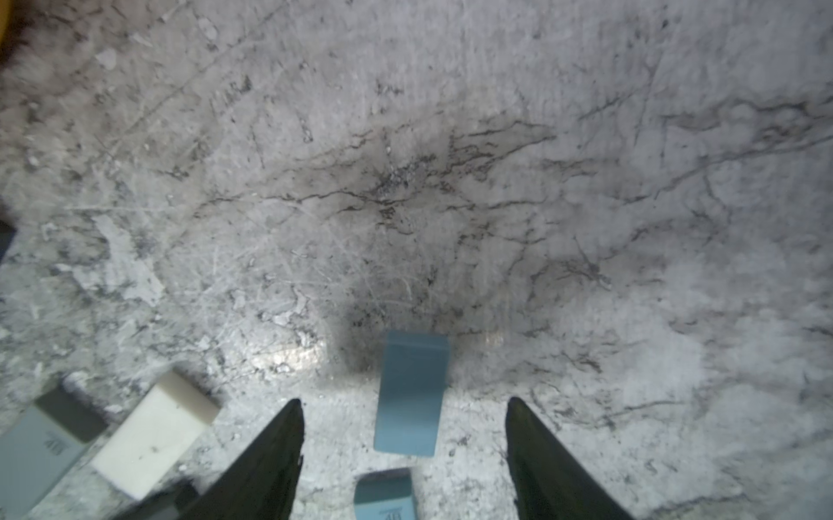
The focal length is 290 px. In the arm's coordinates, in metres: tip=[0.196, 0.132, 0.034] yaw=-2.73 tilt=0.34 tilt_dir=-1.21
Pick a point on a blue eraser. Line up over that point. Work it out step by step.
Blue eraser: pixel (411, 391)
Going straight down, the gripper lands at: (407, 390)
Offset right in the image ≈ 0.002 m
Offset up in the image ≈ -0.001 m
Image right, in the arm's axes = (cos(yaw), sin(yaw)) = (cos(-2.73), sin(-2.73)) = (-0.916, -0.400)
Image up, in the arm's axes = (-sin(yaw), cos(yaw)) = (0.400, -0.916)
Move = offset right · image right + offset up · image up = 0.002 · (-0.916, -0.400) + (-0.001) · (0.400, -0.916) = (-0.002, 0.000) m
Goal = tip + move = (0.196, 0.132) + (-0.002, 0.000) = (0.194, 0.132) m
Length of the move = √((-0.002)² + 0.000²) = 0.002 m
Lined up to begin with (within 0.02 m)? 0.002 < 0.02, so yes
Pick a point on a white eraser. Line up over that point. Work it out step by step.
White eraser: pixel (155, 431)
Going straight down, the gripper lands at: (407, 390)
Offset right in the image ≈ -0.097 m
Offset up in the image ≈ -0.017 m
Image right, in the arm's axes = (cos(yaw), sin(yaw)) = (cos(-2.73), sin(-2.73)) = (-0.916, -0.400)
Image up, in the arm's axes = (-sin(yaw), cos(yaw)) = (0.400, -0.916)
Move = offset right · image right + offset up · image up = -0.097 · (-0.916, -0.400) + (-0.017) · (0.400, -0.916) = (0.082, 0.054) m
Goal = tip + move = (0.196, 0.132) + (0.082, 0.054) = (0.278, 0.186) m
Length of the move = √(0.082² + 0.054²) = 0.098 m
Lined up to begin with (within 0.02 m)? 0.098 ≥ 0.02, so no
